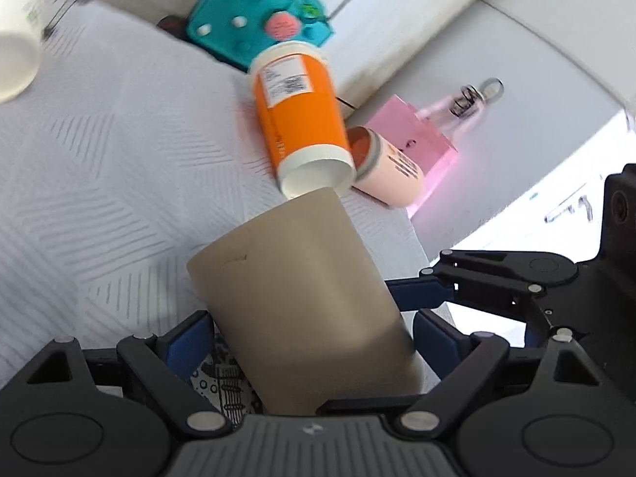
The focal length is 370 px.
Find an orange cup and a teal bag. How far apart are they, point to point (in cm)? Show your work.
Orange cup: at (299, 113), depth ≈ 26.9 cm
Teal bag: at (247, 11), depth ≈ 66.3 cm
Gap in the image plane ≈ 39.3 cm
Depth gap = 66.3 - 26.9 = 39.4 cm
Distance = √(gap in the image plane² + depth gap²) = √(39.3² + 39.4²) = 55.6 cm
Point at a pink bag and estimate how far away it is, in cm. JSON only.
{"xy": [426, 133], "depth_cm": 94.6}
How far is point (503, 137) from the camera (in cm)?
84.2
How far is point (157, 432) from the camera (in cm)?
5.2
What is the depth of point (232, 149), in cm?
27.0
